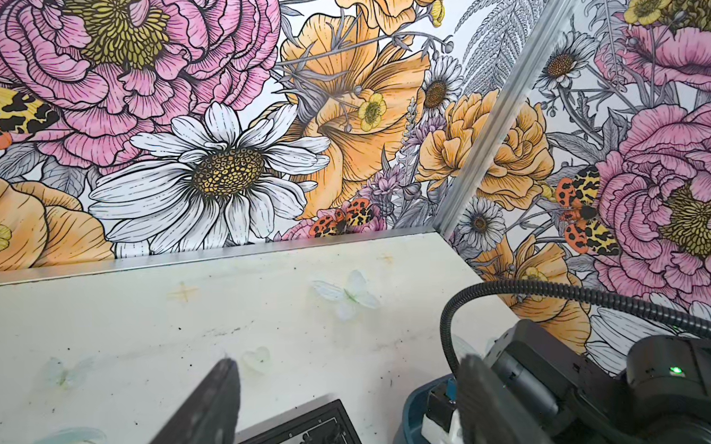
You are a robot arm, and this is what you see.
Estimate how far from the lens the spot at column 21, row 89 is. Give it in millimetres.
352 millimetres or so.

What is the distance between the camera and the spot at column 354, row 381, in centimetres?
Its depth is about 50.0 centimetres.

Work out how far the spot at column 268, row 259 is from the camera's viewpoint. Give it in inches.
Somewhere near 24.1 inches.

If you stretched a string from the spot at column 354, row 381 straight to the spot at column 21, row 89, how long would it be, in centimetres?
Just about 49.4 centimetres.

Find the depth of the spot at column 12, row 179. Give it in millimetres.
Around 398 millimetres.

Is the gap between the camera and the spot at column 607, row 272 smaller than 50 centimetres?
No

